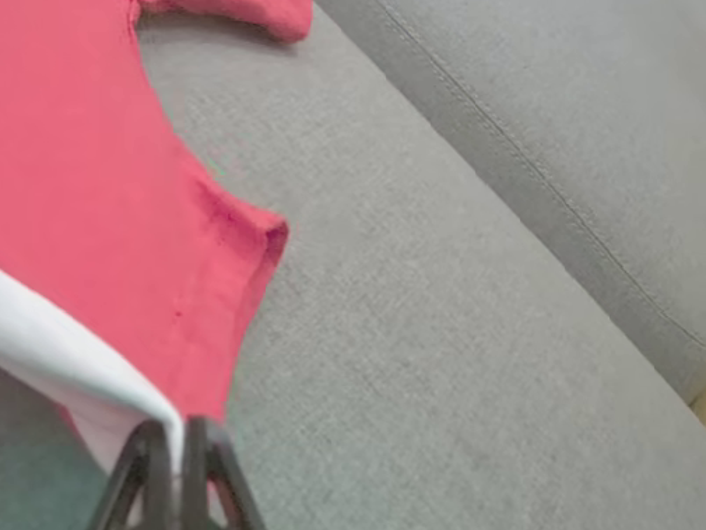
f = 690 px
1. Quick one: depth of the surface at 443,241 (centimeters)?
30.2 centimeters
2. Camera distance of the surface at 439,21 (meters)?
0.542 meters
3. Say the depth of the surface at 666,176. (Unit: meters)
0.618 meters
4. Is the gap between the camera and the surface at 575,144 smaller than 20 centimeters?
no
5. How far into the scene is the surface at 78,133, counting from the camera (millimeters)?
184 millimeters
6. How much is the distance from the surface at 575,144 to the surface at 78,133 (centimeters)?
43.7 centimeters
